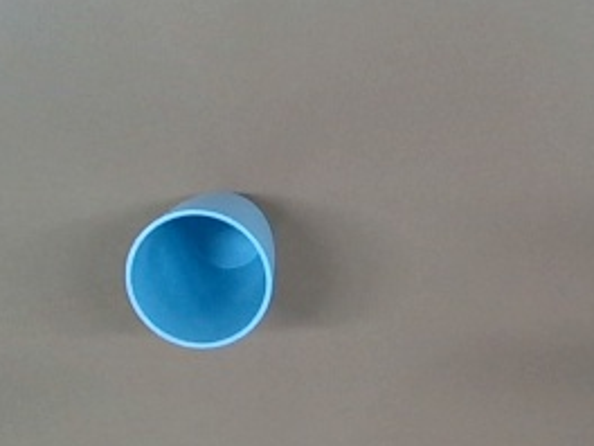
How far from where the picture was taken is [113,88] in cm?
55.9

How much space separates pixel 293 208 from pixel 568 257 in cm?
18.5

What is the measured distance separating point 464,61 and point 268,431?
0.935ft

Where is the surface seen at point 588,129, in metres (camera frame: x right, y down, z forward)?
(0.187, -0.060, 0.546)

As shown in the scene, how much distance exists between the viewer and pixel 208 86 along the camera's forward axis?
555 millimetres

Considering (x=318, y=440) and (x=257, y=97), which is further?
(x=318, y=440)

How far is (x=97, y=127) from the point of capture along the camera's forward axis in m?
0.566

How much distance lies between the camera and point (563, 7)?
20.84 inches

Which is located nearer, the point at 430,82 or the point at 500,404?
the point at 430,82

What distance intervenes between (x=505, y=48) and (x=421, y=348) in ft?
0.673

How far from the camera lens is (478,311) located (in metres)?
0.580

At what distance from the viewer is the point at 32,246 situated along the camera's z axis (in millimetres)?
587

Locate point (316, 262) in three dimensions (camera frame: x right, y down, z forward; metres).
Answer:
(0.014, 0.027, 0.579)

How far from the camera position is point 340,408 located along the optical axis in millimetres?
604

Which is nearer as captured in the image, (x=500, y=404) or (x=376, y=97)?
(x=376, y=97)

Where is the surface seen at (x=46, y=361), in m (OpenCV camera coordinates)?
(-0.169, 0.095, 0.607)

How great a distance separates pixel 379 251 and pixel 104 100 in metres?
0.197

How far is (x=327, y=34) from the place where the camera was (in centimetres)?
54.2

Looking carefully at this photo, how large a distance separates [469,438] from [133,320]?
247mm

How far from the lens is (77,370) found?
60.8 cm

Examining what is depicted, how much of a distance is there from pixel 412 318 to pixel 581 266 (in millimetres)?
119
